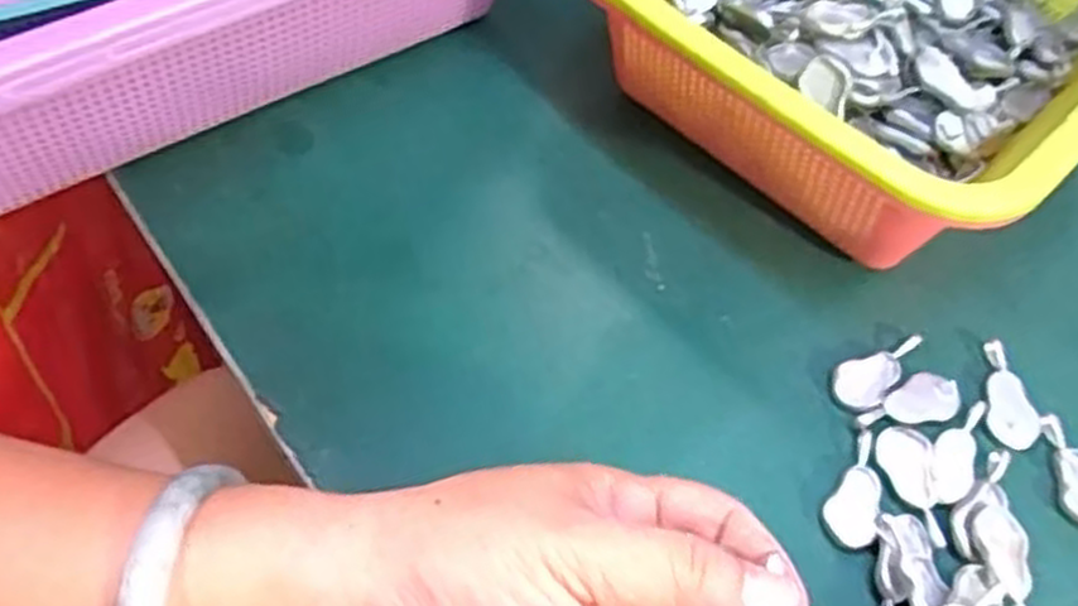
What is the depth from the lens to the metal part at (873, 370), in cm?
34.8
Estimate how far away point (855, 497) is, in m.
0.32
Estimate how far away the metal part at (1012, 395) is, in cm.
34.4
